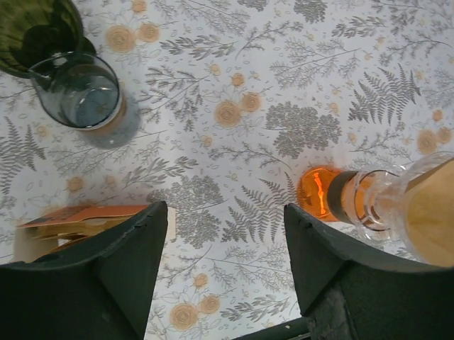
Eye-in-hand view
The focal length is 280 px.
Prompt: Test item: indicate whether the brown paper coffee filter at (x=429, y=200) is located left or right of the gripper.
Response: Right

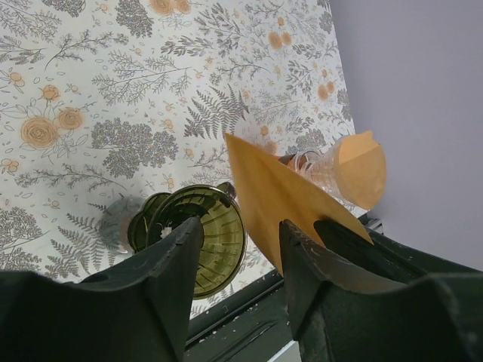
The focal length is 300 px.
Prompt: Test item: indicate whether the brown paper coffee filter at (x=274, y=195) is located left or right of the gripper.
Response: Right

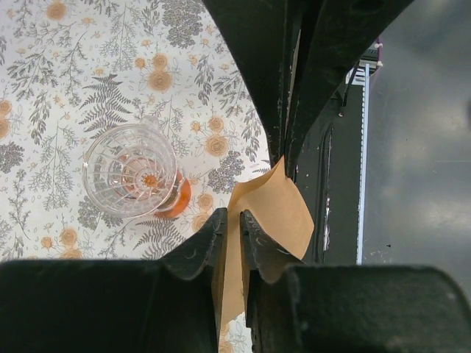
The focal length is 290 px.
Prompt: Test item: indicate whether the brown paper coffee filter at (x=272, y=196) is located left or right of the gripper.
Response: Right

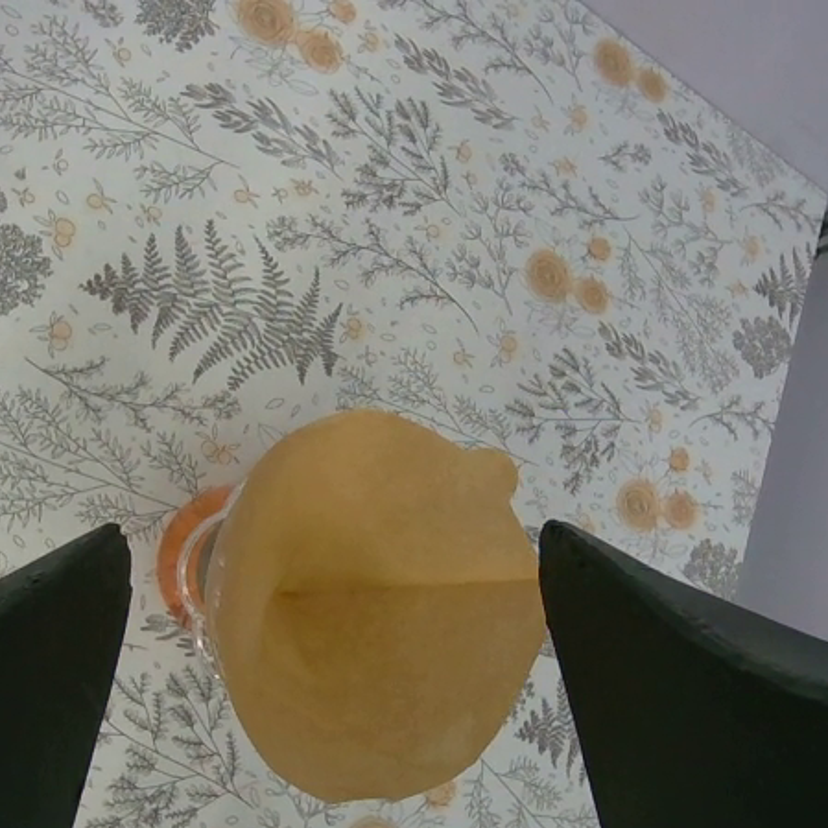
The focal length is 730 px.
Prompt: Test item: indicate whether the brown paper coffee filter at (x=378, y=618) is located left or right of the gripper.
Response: Right

